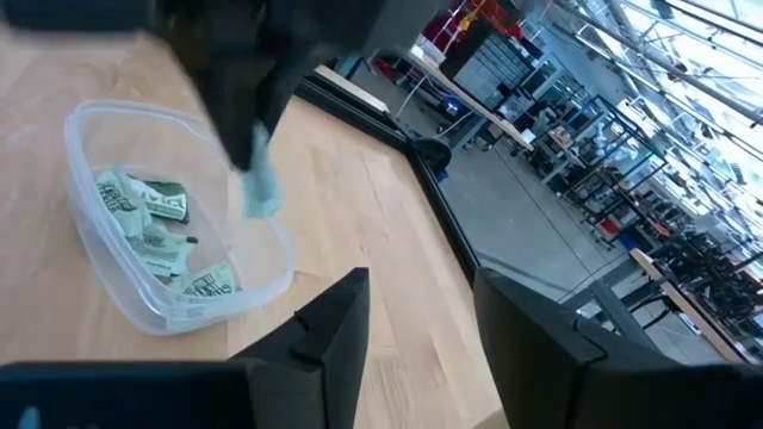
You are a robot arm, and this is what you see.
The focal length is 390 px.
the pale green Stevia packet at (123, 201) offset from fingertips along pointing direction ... 4.8 inches.
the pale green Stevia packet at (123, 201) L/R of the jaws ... Left.
